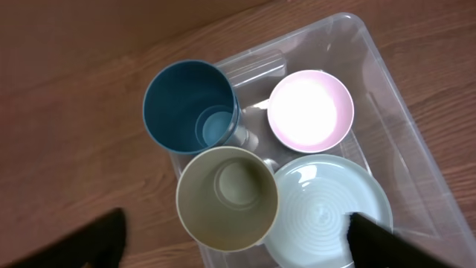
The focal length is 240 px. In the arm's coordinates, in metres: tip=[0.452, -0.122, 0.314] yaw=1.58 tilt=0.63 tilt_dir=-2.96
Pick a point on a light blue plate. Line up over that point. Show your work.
Light blue plate: at (328, 188)
Going straight down, the gripper lands at: (261, 185)
Gap right in the picture: about 0.105 m
Gap up in the picture: about -0.003 m
Picture right, in the arm's axes = (cos(yaw), sin(yaw)) = (cos(1.58), sin(1.58)) = (-0.009, 1.000)
Picture up, in the arm's axes = (-sin(yaw), cos(yaw)) = (-1.000, -0.009)
Move = gap right * picture right + gap up * picture up = 0.105 * (-0.009, 1.000) + (-0.003) * (-1.000, -0.009) = (0.002, 0.105) m
Goal = tip + move = (0.452, -0.122) + (0.002, 0.105) = (0.454, -0.017) m
Distance to move = sqrt(0.002^2 + 0.105^2) = 0.105 m
Already lined up (within 0.02 m)? 0.105 >= 0.02, so no
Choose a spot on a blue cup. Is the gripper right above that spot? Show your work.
Blue cup: at (190, 108)
Going straight down, the gripper lands at: (261, 185)
Gap right in the picture: about -0.091 m
Gap up in the picture: about 0.107 m
Picture right, in the arm's axes = (cos(yaw), sin(yaw)) = (cos(1.58), sin(1.58)) = (-0.009, 1.000)
Picture up, in the arm's axes = (-sin(yaw), cos(yaw)) = (-1.000, -0.009)
Move = gap right * picture right + gap up * picture up = -0.091 * (-0.009, 1.000) + 0.107 * (-1.000, -0.009) = (-0.106, -0.092) m
Goal = tip + move = (0.452, -0.122) + (-0.106, -0.092) = (0.346, -0.214) m
Distance to move = sqrt((-0.106)^2 + (-0.092)^2) = 0.140 m
Lined up (within 0.02 m)? 0.140 >= 0.02, so no
